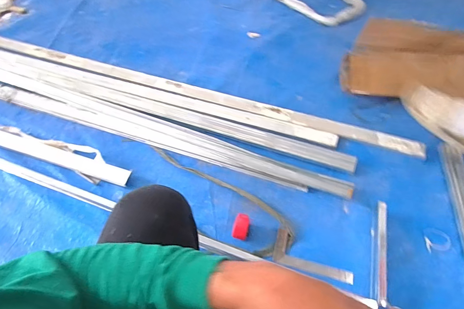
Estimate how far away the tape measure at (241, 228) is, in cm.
83.0
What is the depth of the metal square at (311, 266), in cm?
80.9
